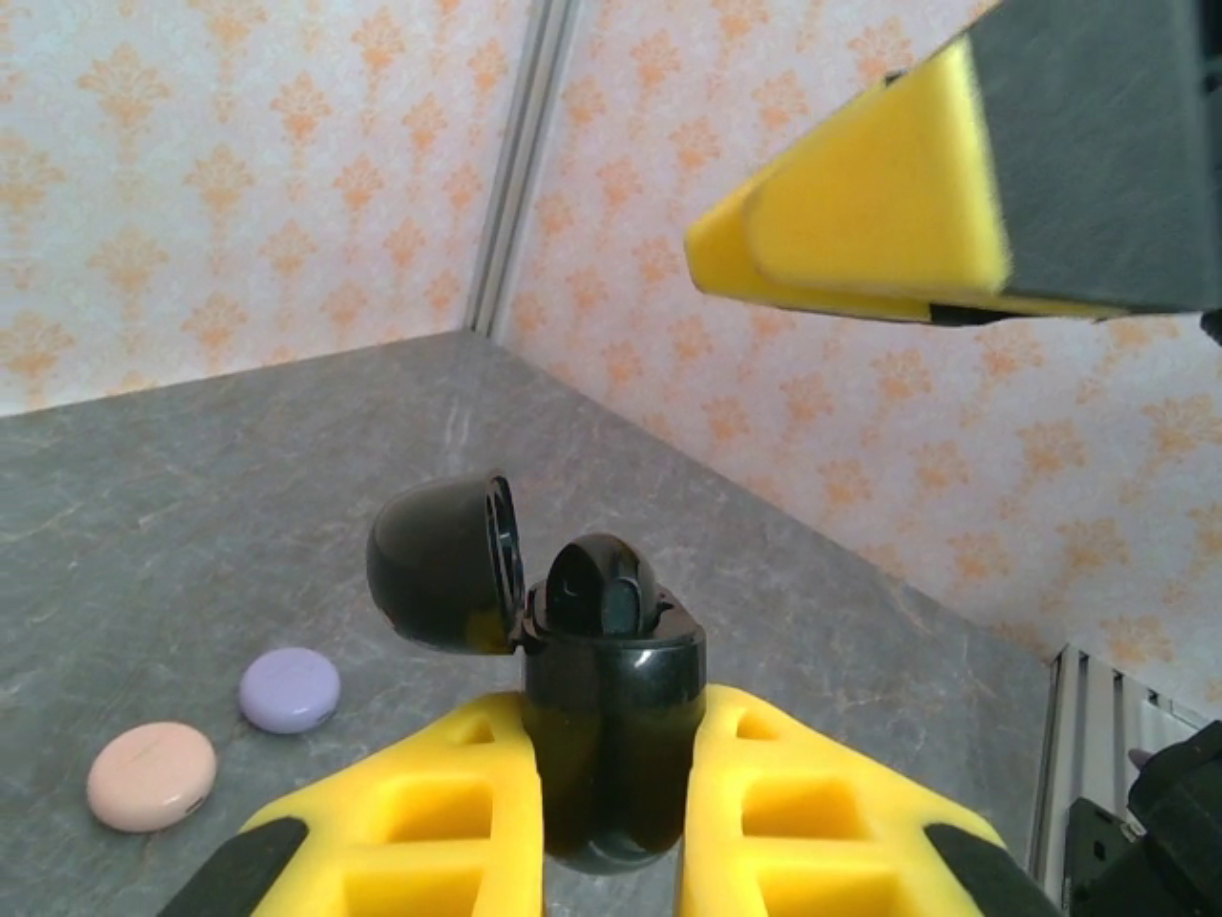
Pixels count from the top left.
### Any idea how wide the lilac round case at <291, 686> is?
4.8 centimeters

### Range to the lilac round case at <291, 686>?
38.7 centimeters

